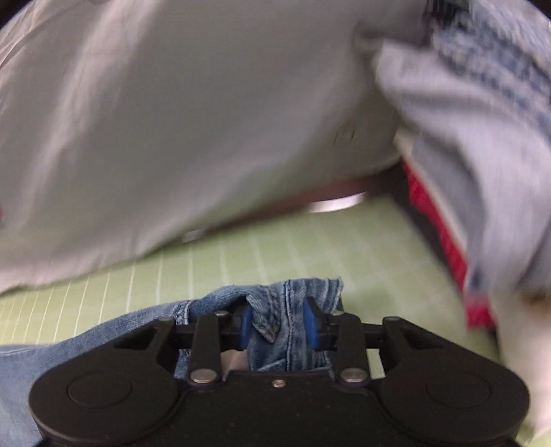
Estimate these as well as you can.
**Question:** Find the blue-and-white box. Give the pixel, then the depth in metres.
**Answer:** I don't see any blue-and-white box in this image.

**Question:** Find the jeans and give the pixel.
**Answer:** 293,309

